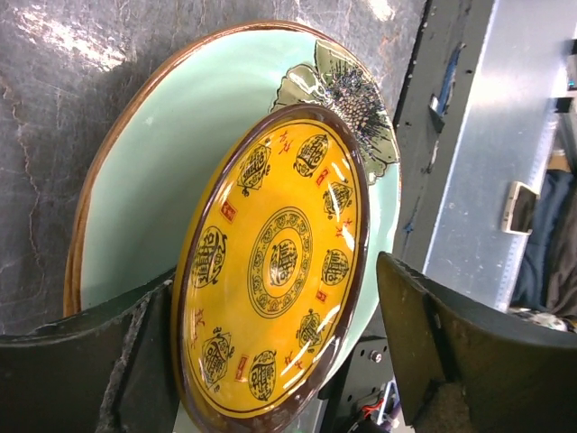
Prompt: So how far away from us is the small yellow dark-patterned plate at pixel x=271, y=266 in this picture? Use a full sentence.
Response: In camera coordinates, the small yellow dark-patterned plate at pixel x=271, y=266 has a depth of 6.7 inches.

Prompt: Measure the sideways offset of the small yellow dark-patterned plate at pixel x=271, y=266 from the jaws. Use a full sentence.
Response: To line the gripper up with the small yellow dark-patterned plate at pixel x=271, y=266, it needs to move 0.3 inches left.

